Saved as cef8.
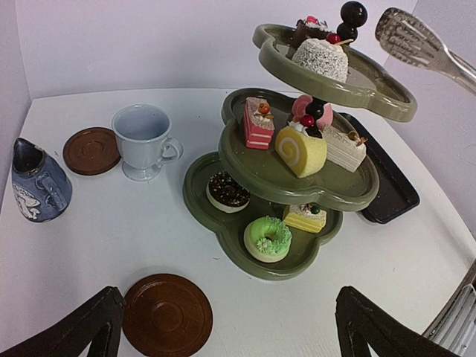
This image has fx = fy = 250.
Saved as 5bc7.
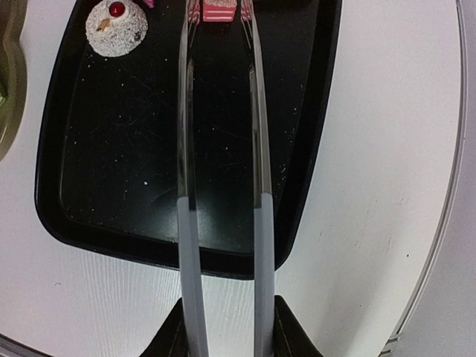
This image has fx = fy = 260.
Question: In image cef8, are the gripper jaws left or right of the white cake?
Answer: left

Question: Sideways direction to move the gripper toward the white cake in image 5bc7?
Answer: left

